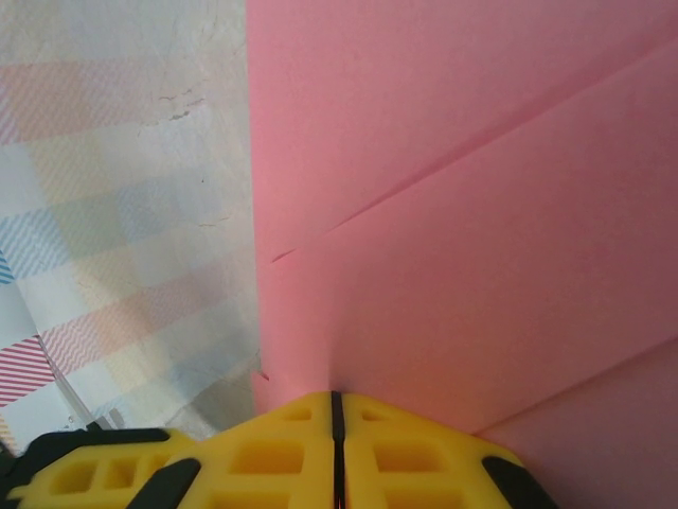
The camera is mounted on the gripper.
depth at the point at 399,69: 5.4 cm
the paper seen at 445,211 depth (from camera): 5.7 cm
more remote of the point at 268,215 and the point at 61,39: the point at 61,39
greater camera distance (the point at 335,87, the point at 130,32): the point at 130,32
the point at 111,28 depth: 10.5 cm
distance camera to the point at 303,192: 7.6 cm
